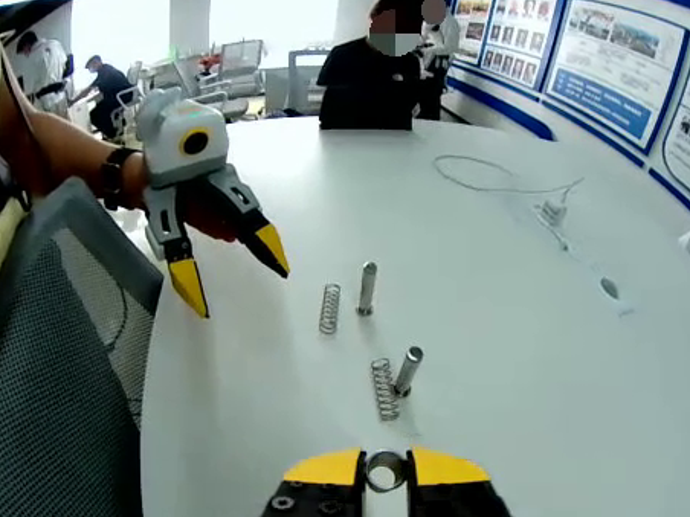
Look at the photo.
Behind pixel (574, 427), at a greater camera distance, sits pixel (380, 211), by 24.5 cm.
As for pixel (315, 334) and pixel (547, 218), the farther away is pixel (547, 218).
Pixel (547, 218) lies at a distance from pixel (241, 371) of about 50.8 cm.
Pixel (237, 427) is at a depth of 21.5 cm.
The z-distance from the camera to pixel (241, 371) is 25.4 cm.
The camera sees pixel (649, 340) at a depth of 28.3 cm.
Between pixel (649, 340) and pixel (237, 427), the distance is 51.0 cm.
